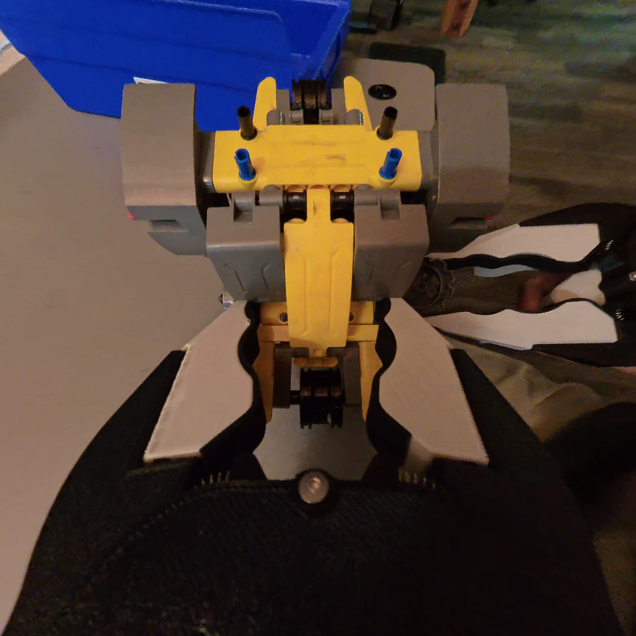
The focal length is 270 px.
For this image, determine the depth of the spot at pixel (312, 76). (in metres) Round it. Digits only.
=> 0.25
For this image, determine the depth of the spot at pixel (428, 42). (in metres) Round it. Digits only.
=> 1.90
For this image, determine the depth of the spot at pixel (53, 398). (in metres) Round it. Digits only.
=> 0.18
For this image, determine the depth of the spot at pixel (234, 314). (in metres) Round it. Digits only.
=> 0.11
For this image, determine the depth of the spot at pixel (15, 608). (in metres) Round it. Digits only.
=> 0.13
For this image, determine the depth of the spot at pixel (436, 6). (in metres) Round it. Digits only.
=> 2.15
